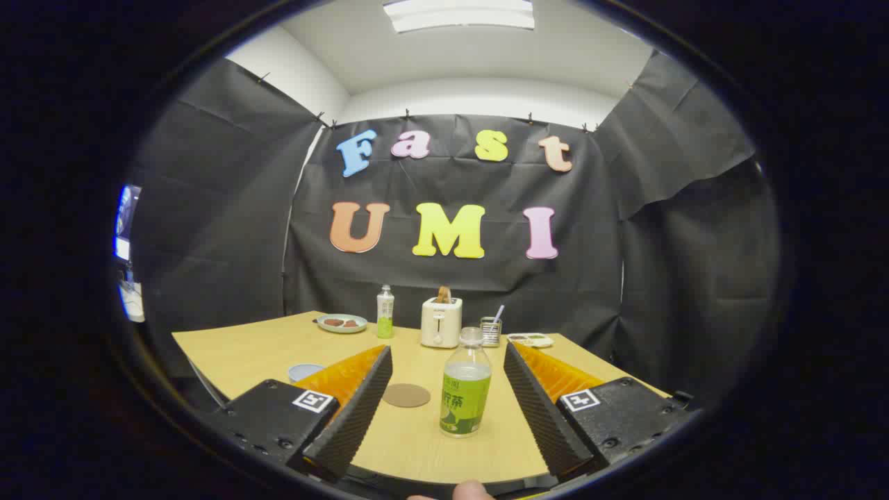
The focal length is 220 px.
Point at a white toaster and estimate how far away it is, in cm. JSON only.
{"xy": [442, 314], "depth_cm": 64.9}
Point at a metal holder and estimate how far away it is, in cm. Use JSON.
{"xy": [492, 327], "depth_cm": 69.2}
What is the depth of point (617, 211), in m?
0.88
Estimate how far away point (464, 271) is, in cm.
96.8
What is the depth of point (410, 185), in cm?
106.0
